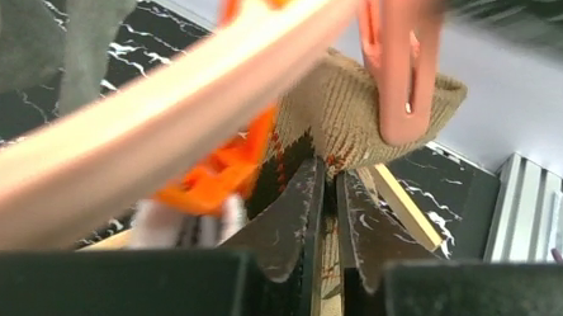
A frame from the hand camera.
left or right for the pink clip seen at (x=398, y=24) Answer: right
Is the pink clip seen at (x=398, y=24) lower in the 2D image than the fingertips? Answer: no
